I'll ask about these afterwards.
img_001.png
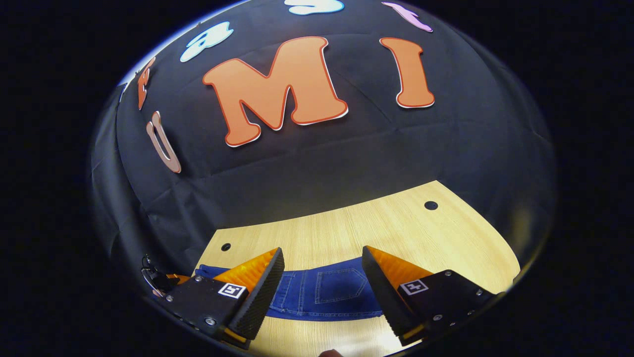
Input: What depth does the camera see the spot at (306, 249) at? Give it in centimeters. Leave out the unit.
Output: 47.9
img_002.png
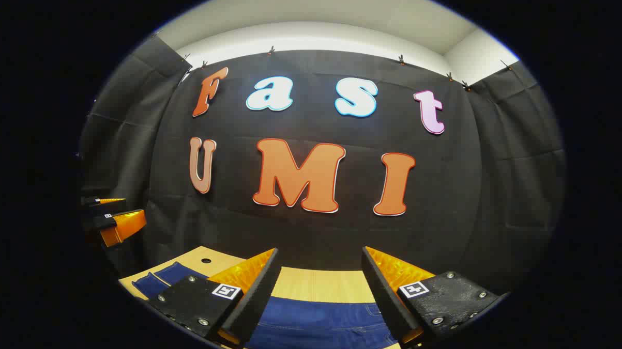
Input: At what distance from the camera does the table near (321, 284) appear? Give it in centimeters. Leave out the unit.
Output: 58.8
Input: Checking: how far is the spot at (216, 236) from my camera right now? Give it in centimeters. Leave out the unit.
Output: 74.4
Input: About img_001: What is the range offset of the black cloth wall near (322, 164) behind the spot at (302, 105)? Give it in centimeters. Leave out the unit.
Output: 12.2
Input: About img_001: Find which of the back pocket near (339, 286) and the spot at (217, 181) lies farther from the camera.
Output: spot at (217, 181)
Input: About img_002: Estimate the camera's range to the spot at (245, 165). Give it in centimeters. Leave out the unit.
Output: 68.2
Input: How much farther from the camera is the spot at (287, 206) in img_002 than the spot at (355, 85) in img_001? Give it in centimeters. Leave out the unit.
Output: 33.9
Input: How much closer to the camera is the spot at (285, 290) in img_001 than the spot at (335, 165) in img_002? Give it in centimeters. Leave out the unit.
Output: 35.1
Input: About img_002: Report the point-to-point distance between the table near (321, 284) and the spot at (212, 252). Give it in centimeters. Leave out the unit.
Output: 64.9
